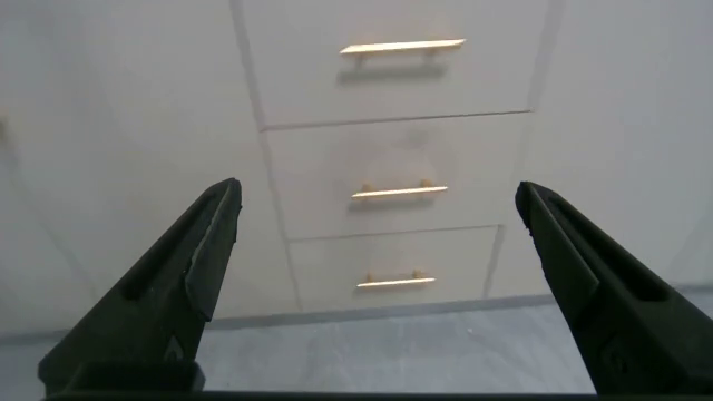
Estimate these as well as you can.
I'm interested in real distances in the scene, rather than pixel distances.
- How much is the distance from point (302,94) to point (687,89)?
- 0.598 meters.
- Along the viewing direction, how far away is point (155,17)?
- 0.450 meters.
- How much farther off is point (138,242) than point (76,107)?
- 0.161 meters.
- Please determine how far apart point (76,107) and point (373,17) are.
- 0.433 meters.
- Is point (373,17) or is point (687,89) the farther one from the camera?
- Point (687,89).
